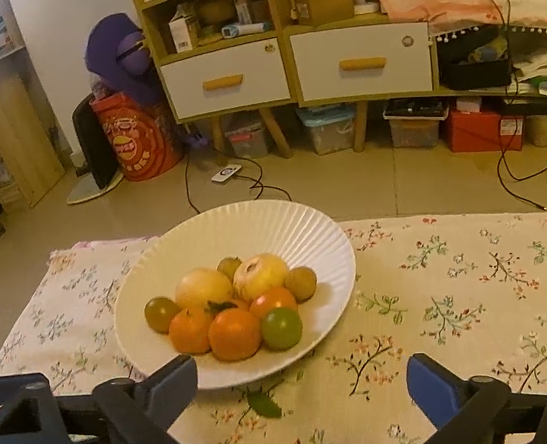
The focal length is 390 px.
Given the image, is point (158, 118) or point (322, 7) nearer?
point (322, 7)

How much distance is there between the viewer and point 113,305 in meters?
0.378

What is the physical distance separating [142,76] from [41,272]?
711 mm

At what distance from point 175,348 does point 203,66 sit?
94.0 centimetres

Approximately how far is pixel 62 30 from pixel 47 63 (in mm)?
186

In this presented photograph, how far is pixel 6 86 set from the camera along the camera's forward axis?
1380mm

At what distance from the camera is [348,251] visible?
1.010ft

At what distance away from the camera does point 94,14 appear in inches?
48.73

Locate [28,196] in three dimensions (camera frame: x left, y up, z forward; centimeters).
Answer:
(112.4, 15.0, 154.1)

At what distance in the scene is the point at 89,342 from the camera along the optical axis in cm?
34.3

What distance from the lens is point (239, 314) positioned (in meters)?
0.264

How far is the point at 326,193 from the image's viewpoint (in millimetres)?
1021

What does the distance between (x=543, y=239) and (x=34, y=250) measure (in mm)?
1480

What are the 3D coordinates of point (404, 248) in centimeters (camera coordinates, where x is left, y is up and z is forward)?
(-12.0, -2.3, 34.7)

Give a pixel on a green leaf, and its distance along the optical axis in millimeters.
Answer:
[263,405], 260 millimeters

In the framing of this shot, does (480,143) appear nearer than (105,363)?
No

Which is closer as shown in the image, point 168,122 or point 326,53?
point 326,53

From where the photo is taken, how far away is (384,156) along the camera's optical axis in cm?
110.6
